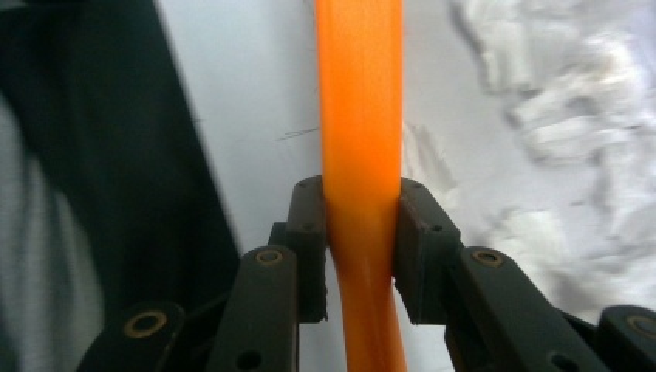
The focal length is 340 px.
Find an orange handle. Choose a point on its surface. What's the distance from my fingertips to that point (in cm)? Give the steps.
Where the fingertips would meet: pixel (353, 211), depth ≈ 11.2 cm
Orange handle: pixel (358, 24), depth ≈ 7.9 cm
Ahead = object depth − fingertip depth = 7.9 − 11.2 = -3.3 cm
Right of the fingertips ≈ -0.2 cm
Down from the fingertips ≈ -4.7 cm
Straight-line distance = √(ahead² + right² + down²) = √((-3.3)² + (-0.2)² + (-4.7)²) = 5.7 cm
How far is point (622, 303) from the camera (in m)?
0.14
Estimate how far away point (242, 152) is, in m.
0.17
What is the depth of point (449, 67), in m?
0.16
